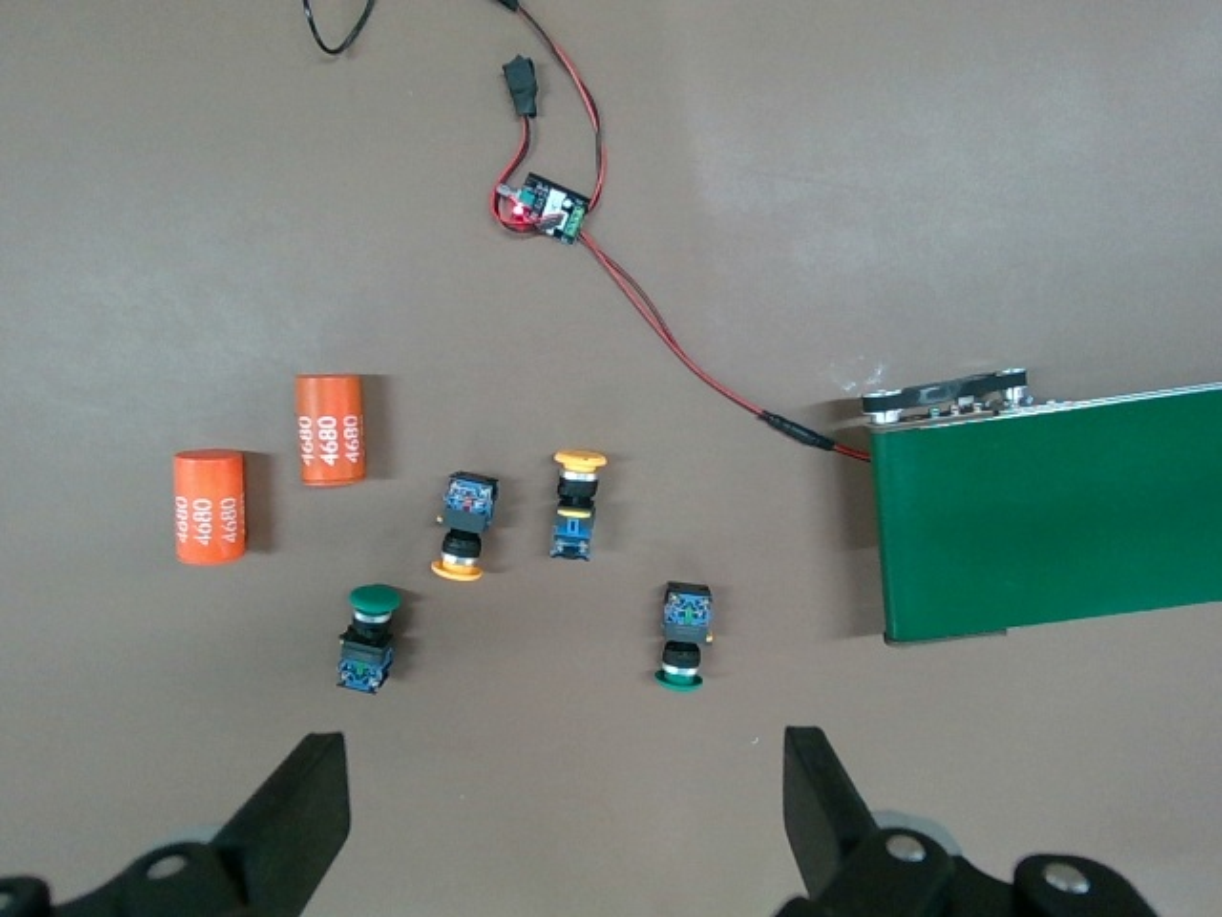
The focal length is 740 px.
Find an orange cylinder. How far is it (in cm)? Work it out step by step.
Location: (210, 478)
Endpoints: (208, 449), (211, 564)
Size in the image = √((211 - 208)² + (564 - 449)²) = 115 px
True size ≈ 8.6 cm
Depth = focal length · true size / size in the image = 740 · 8.6 / 115 = 55.3 cm
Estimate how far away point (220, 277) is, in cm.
55.2
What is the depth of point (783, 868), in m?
0.62
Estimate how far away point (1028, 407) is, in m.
0.49
